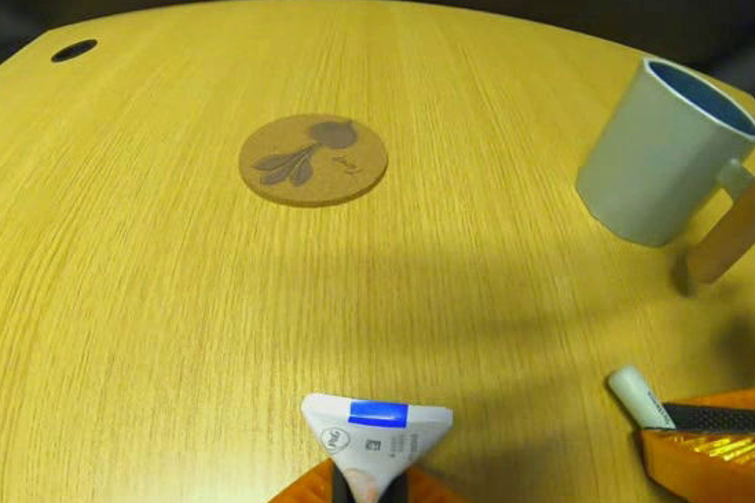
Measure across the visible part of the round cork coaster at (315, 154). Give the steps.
Real size ~ 8.8 cm
Edges: (239, 160), (387, 160)
Size in the image = 387 - 239 = 148 px
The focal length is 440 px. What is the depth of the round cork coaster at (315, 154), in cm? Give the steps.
Distance from the camera = focal length * real size / size in the image = 440 * 8.8 / 148 = 26.2 cm
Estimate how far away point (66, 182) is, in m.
0.220
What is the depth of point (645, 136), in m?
0.188
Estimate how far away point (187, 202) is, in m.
0.221
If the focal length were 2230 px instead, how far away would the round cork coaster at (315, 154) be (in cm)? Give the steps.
Distance from the camera = focal length * real size / size in the image = 2230 * 8.8 / 148 = 132.6 cm
